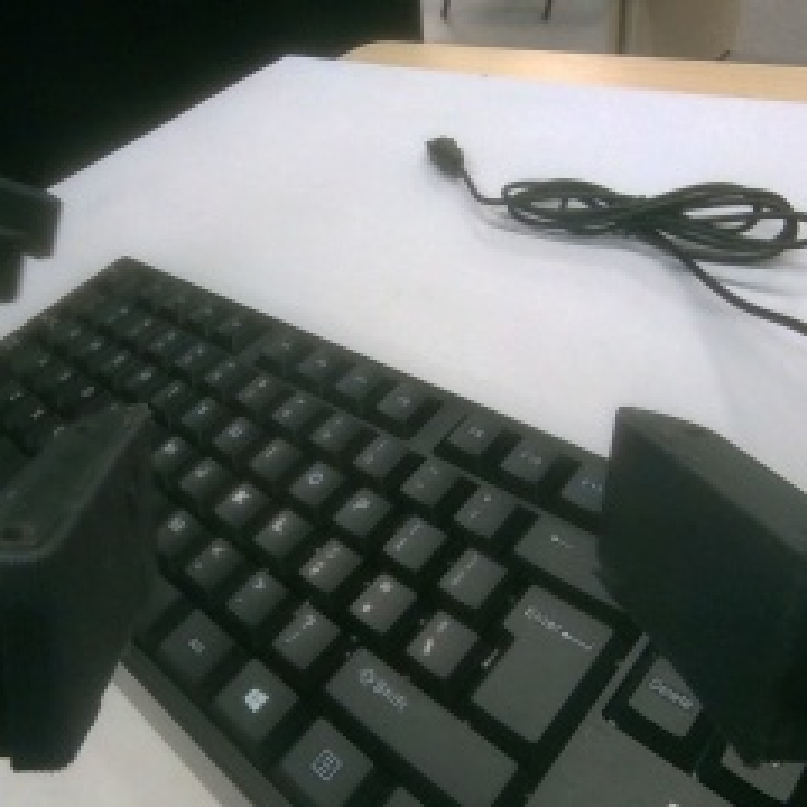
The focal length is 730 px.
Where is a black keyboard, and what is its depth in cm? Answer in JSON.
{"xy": [388, 650], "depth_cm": 18.0}
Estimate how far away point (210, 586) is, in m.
0.20
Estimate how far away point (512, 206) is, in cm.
33.7
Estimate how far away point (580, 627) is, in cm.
17.1
